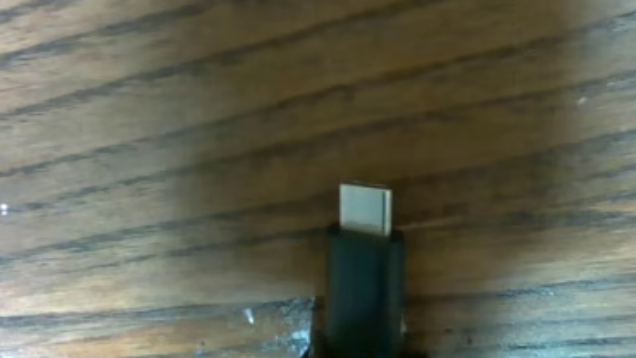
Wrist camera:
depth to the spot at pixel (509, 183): 0.081 m
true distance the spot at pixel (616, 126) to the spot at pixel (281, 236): 0.053 m
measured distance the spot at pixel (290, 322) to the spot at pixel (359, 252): 0.020 m
